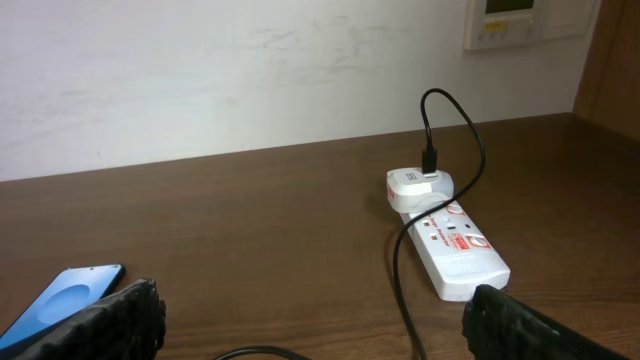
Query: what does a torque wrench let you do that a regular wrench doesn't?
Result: it lets you tighten a bolt to a specific, set amount of torque.
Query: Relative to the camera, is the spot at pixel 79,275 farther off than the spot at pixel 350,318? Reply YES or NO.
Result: YES
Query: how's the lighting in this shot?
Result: fairly dim, brighter on the wall
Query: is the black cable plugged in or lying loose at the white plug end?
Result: plugged in
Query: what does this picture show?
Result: a brown wooden surface with a white power strip, a plug with a black cable in it, and a blue phone-like object off to the left, against a white wall.
